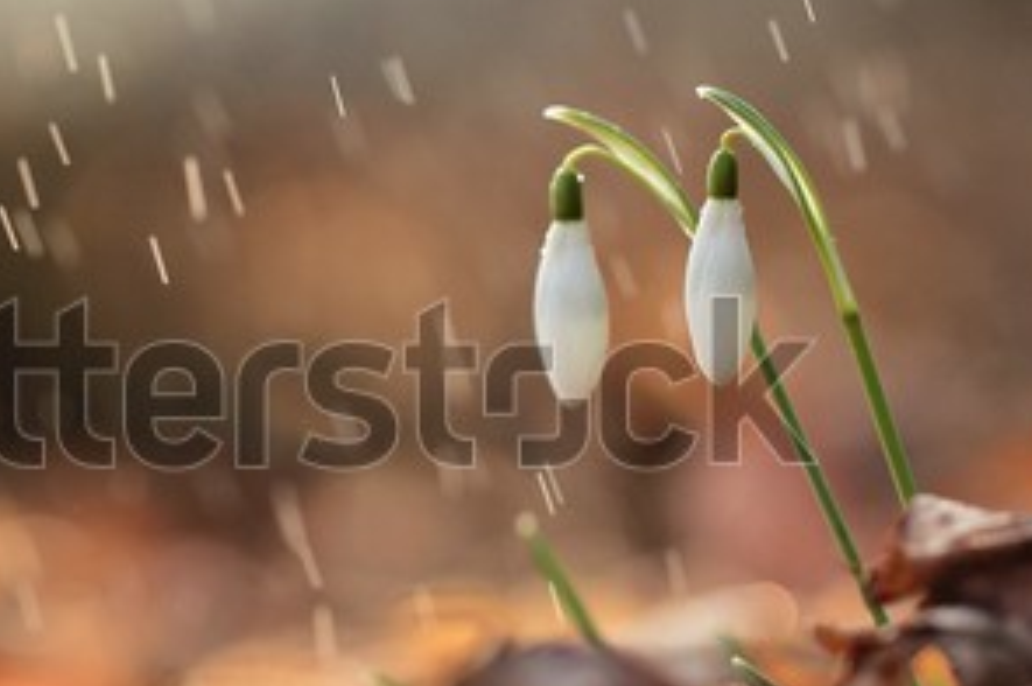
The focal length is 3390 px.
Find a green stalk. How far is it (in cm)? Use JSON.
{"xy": [830, 267], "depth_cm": 33.6}
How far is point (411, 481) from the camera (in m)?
0.47
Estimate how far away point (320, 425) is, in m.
0.47
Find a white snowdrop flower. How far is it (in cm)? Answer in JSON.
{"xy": [571, 295], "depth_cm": 35.1}
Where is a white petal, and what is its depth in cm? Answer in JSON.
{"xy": [718, 292], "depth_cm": 34.3}
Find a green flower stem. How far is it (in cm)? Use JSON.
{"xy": [767, 372], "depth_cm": 33.9}
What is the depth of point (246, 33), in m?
0.51
